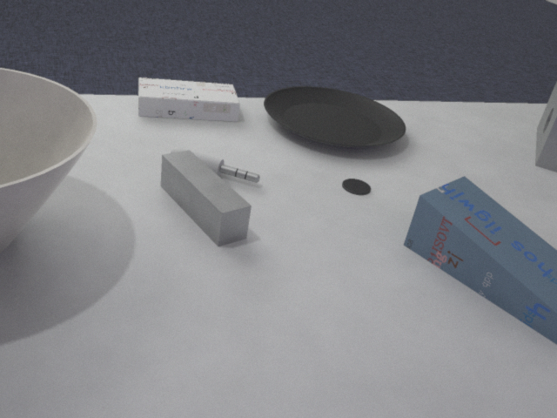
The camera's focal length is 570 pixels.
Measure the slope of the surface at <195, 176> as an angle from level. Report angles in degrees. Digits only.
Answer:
0
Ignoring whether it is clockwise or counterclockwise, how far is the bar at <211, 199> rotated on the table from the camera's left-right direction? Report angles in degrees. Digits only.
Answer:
54
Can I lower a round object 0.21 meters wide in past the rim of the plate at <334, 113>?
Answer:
no
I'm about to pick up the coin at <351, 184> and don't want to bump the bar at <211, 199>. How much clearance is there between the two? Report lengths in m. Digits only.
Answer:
0.10
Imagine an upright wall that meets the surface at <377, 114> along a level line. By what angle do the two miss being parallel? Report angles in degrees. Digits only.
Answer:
65
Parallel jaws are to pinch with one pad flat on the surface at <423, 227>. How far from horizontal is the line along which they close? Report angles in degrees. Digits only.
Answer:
0
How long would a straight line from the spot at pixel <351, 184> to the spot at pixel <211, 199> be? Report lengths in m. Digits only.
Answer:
0.13
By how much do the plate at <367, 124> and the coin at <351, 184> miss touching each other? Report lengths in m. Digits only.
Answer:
0.04
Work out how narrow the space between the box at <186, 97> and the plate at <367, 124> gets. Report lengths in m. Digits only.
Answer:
0.02
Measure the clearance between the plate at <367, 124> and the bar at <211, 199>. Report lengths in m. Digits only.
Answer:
0.11
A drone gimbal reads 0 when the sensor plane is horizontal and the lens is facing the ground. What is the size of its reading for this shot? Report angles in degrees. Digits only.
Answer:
59
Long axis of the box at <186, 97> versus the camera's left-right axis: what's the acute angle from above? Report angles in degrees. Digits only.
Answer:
12
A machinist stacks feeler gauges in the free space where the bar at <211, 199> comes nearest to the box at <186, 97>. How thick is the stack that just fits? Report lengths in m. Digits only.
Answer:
0.11
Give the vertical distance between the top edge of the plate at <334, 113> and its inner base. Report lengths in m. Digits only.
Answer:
0.01
